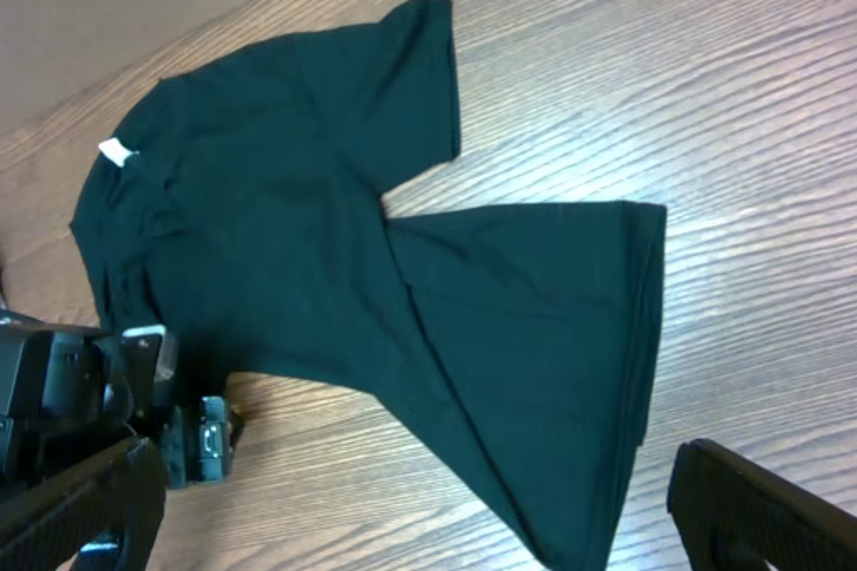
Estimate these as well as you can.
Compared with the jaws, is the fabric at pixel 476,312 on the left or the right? right
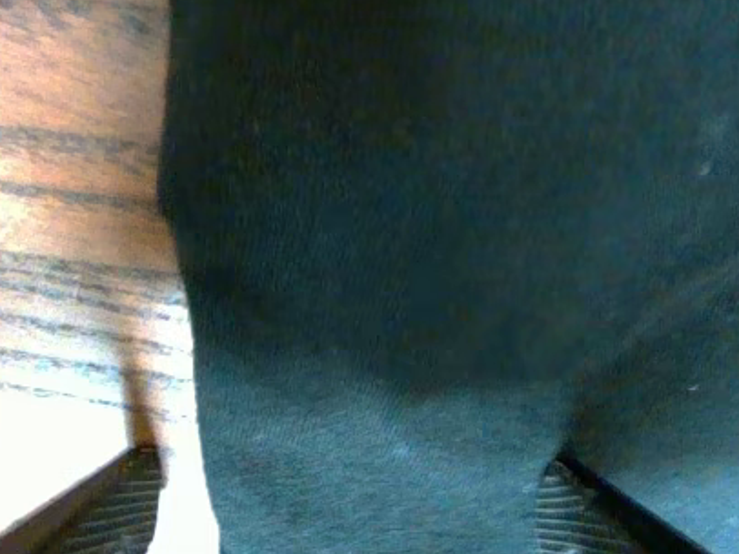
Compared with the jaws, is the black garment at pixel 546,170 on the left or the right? right
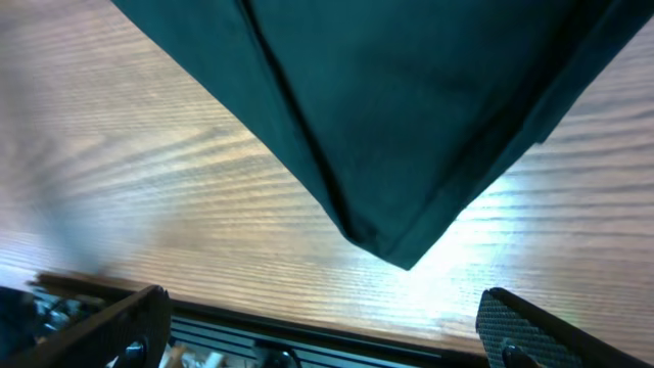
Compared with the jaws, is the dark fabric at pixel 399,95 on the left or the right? right
